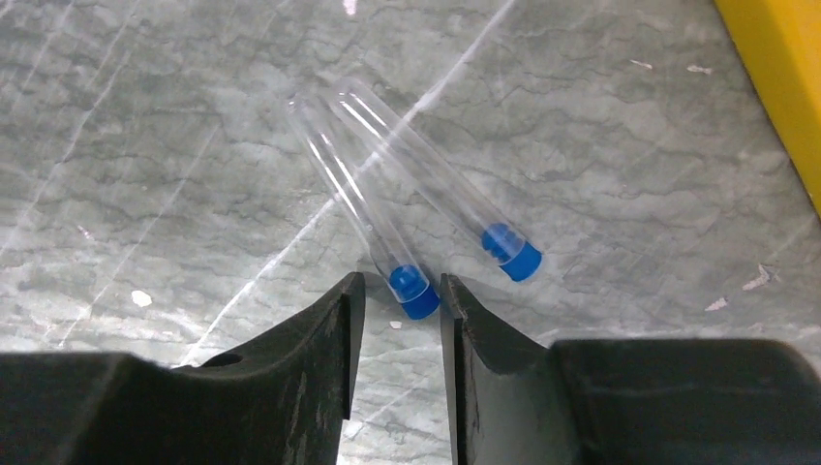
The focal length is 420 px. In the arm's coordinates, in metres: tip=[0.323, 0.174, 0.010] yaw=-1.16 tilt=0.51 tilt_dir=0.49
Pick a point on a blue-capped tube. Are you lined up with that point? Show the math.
Blue-capped tube: at (400, 270)
Where the gripper would land: (401, 283)
Gap right in the picture ≈ 0.000 m
Gap up in the picture ≈ 0.004 m
Picture right, in the arm's axes = (cos(yaw), sin(yaw)) = (cos(-1.16), sin(-1.16)) = (0.399, -0.917)
Picture up, in the arm's axes = (-sin(yaw), cos(yaw)) = (0.917, 0.399)
Move = gap right · picture right + gap up · picture up = 0.000 · (0.399, -0.917) + 0.004 · (0.917, 0.399) = (0.004, 0.002) m
New position = tip + move = (0.323, 0.174) + (0.004, 0.002) = (0.327, 0.176) m
Distance to move = √(0.004² + 0.002²) = 0.004 m
Lined up (within 0.02 m)? 0.004 < 0.02, so yes
